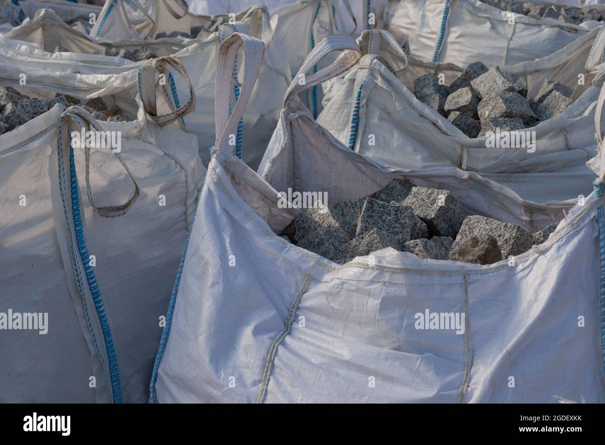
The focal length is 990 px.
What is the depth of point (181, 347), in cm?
206.2
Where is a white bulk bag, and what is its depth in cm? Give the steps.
Pixel: (376, 293)
Edges: (184, 268), (598, 315)
Size in the image = sqrt((598 - 184)^2 + (315 - 268)^2) = 417 px
Real size ≈ 82.8 cm
Depth = focal length * real size / size in the image = 990 * 82.8 / 417 = 196.6 cm
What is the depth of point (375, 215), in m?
2.306
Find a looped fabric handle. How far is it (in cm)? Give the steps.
Pixel: (226, 84)
Edges: (220, 150), (244, 34)
Size in the image = sqrt((244 - 220)^2 + (150 - 34)^2) = 118 px
Real size ≈ 26.1 cm
Depth = focal length * real size / size in the image = 990 * 26.1 / 118 = 219.0 cm
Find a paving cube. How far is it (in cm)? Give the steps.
Pixel: (499, 231)
Edges: (461, 226), (534, 243)
Size in the image = sqrt((534 - 461)^2 + (243 - 226)^2) = 75 px
Real size ≈ 16.8 cm
Depth = focal length * real size / size in the image = 990 * 16.8 / 75 = 221.8 cm
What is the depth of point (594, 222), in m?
1.948
